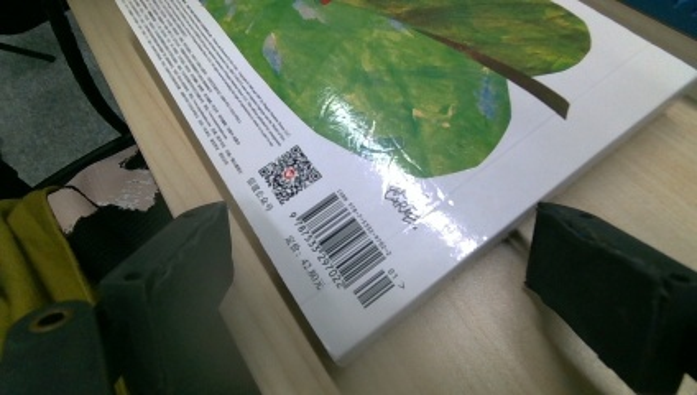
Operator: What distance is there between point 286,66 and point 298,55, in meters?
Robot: 0.006 meters
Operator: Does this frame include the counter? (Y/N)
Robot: Y
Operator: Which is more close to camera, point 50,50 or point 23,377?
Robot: Point 23,377
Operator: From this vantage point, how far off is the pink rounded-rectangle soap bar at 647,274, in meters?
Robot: No pink rounded-rectangle soap bar in this image
